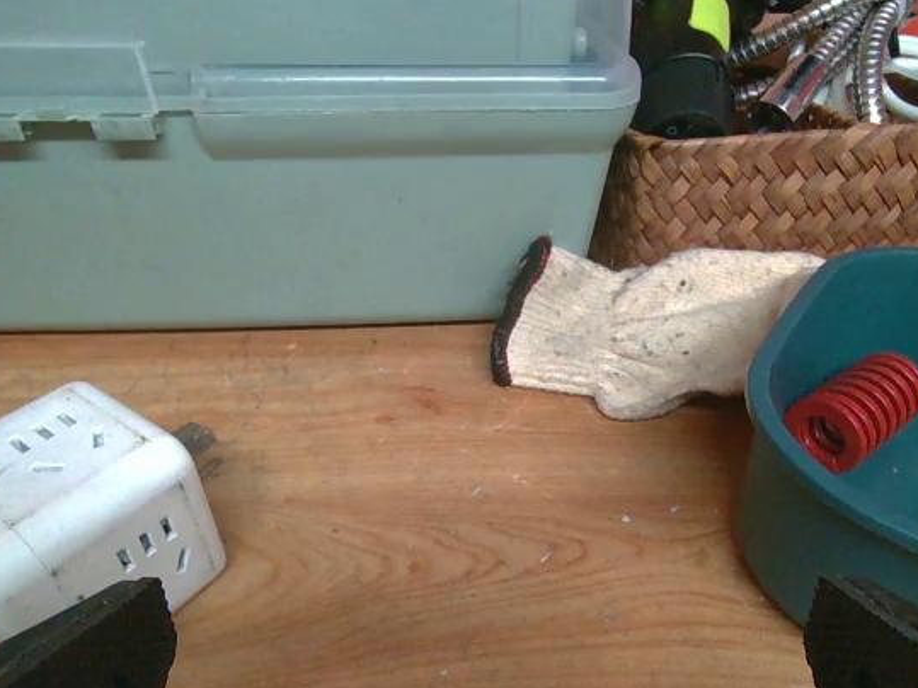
In the image from the wrist camera, what shift lines the gripper up on the wicker basket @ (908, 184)?
(A) left 20.2 centimeters, up 1.8 centimeters
(B) right 20.2 centimeters, up 1.8 centimeters
Answer:
B
What's the camera depth reading for the teal tray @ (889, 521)?
(A) 32.7 centimeters
(B) 21.9 centimeters
(C) 14.6 centimeters
(D) 9.8 centimeters
Answer:
C
How far do the arm's fingertips sit from the large red spring @ (855, 411)?
(A) 18.8 centimeters
(B) 10.6 centimeters
Answer:
A
How far left or right should I steer the arm to line up with the teal tray?
(A) right 8.9 centimeters
(B) left 8.9 centimeters
Answer:
A
How far is the wicker basket beyond where the jaws currently end, along the gripper axis?
(A) 6.0 centimeters
(B) 25.7 centimeters
(C) 53.4 centimeters
(D) 12.4 centimeters
Answer:
B
